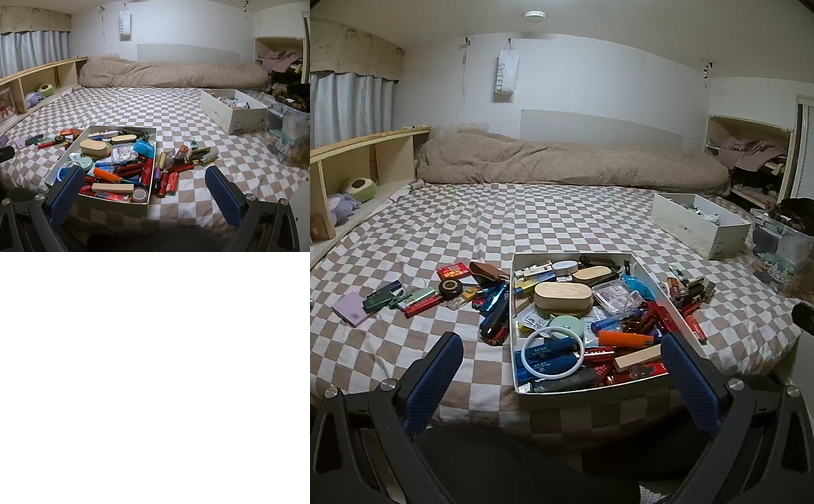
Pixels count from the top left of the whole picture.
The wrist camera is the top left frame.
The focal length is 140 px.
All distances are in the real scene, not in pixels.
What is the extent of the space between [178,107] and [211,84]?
1.712ft

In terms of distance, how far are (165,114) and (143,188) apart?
476 millimetres

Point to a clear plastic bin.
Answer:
(292, 126)

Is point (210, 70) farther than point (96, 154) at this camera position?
Yes

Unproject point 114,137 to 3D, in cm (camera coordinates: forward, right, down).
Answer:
(47.5, -13.9, 3.8)

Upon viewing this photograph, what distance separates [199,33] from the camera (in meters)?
1.232

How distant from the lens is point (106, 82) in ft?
3.953

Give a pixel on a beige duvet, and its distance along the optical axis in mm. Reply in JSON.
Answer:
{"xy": [167, 74], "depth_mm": 1200}

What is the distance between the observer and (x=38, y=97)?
2.568ft

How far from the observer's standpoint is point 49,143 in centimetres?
45.6

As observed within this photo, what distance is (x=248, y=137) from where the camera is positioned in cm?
51.7

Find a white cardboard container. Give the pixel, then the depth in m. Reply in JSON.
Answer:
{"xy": [109, 206], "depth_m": 0.255}

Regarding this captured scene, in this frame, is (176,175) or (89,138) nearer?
(176,175)

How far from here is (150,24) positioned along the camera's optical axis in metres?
1.220

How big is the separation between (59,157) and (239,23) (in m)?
1.963

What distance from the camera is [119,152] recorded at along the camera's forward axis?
1.296 ft

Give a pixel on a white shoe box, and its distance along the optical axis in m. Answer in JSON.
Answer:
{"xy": [234, 111], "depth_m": 0.499}

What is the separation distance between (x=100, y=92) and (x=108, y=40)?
0.731 meters

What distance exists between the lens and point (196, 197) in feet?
0.954

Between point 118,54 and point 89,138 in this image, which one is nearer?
point 89,138

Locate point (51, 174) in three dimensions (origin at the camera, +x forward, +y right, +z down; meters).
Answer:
(0.290, -0.274, 0.130)
